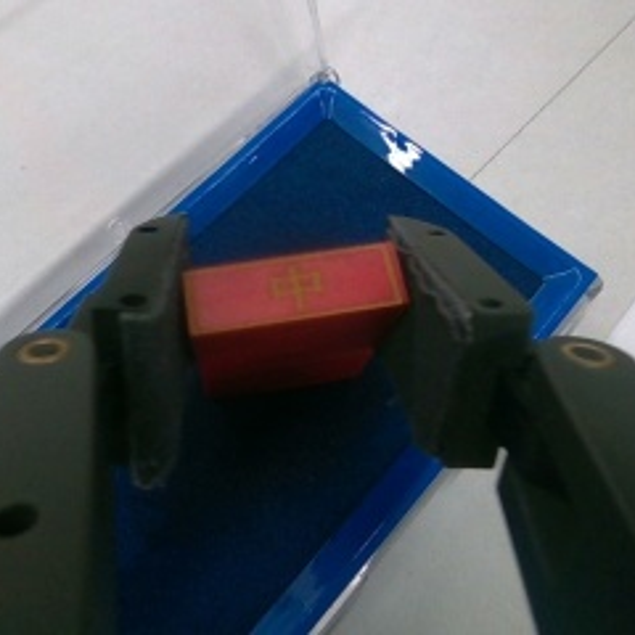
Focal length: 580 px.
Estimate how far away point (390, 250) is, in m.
0.08
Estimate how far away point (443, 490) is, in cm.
12.9
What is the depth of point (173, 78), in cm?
17.0
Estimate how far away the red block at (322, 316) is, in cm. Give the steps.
Actual span ≈ 3.1 cm
Edges: (188, 334), (406, 305)
Apparent span = √((406 − 188)² + (334 − 305)²) = 220 px
Distance from the camera = focal length × actual span ÷ apparent span = 580 × 3.1 ÷ 220 = 8.2 cm
